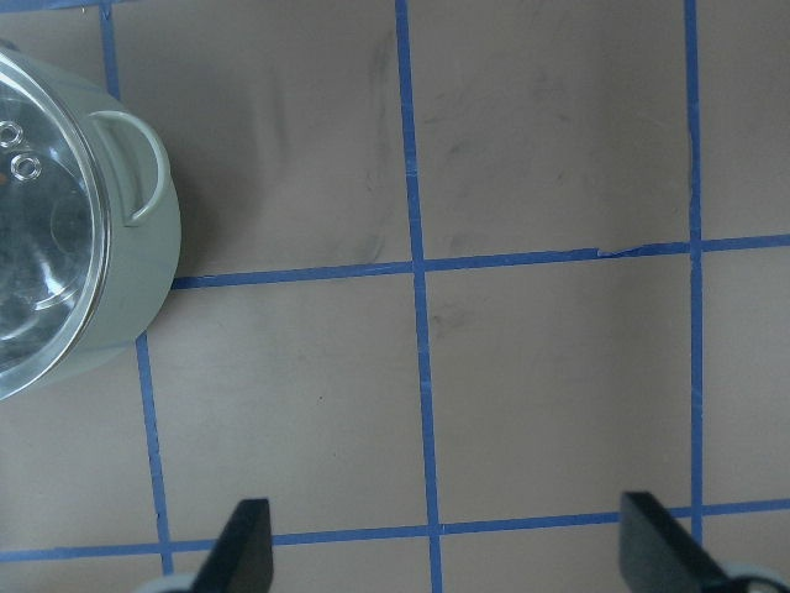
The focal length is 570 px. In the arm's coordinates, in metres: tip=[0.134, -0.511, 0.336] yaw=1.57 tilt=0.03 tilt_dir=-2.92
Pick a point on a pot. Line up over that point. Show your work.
Pot: pixel (103, 234)
Where the gripper would land: (416, 341)
Gap right in the picture ≈ -0.198 m
Gap up in the picture ≈ 0.089 m
Picture right, in the arm's axes = (cos(yaw), sin(yaw)) = (cos(1.57), sin(1.57)) = (0.001, 1.000)
Picture up, in the arm's axes = (-sin(yaw), cos(yaw)) = (-1.000, 0.001)
Move = gap right × picture right + gap up × picture up = -0.198 × (0.001, 1.000) + 0.089 × (-1.000, 0.001) = (-0.089, -0.198) m
New position = tip + move = (0.134, -0.511) + (-0.089, -0.198) = (0.045, -0.709) m
Length of the move = √((-0.089)² + (-0.198)²) = 0.217 m
Lined up to begin with (within 0.02 m)? 0.217 ≥ 0.02, so no
